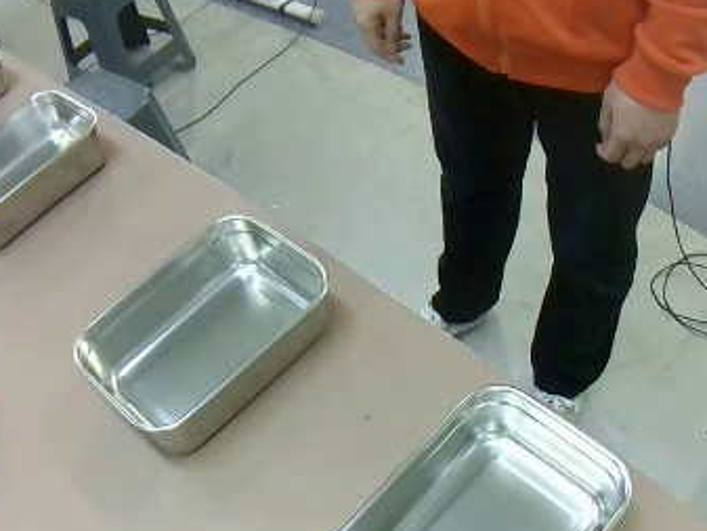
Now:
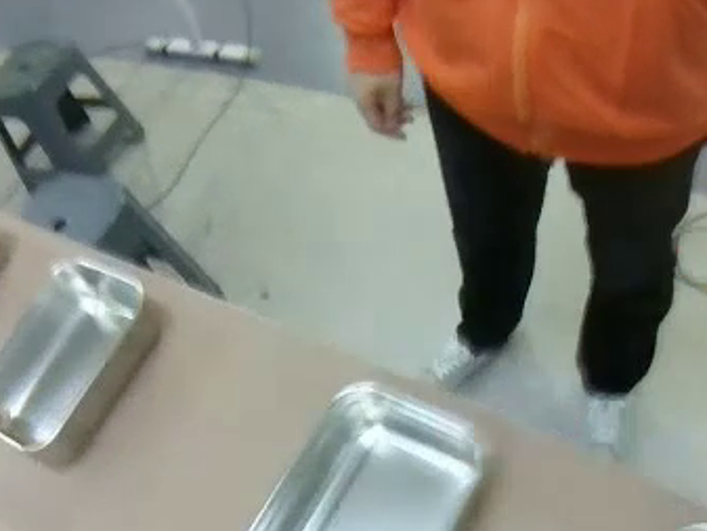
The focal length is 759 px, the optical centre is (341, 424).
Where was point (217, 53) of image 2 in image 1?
[282, 7]
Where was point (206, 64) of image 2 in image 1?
[271, 15]
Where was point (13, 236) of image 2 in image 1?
[16, 75]
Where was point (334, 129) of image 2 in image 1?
[371, 97]
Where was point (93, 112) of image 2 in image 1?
[153, 34]
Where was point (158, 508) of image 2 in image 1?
[48, 300]
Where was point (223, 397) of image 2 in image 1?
[135, 221]
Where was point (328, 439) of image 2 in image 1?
[202, 257]
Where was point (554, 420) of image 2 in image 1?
hidden
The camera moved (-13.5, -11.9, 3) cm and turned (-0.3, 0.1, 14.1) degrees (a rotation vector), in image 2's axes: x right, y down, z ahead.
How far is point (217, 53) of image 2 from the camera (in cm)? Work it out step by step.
Same point in image 1: (282, 7)
Lens distortion: too large to triangulate
Estimated depth ≈ 231.8 cm
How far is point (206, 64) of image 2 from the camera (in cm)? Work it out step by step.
Same point in image 1: (271, 15)
Lens distortion: too large to triangulate
Estimated depth ≈ 235.7 cm
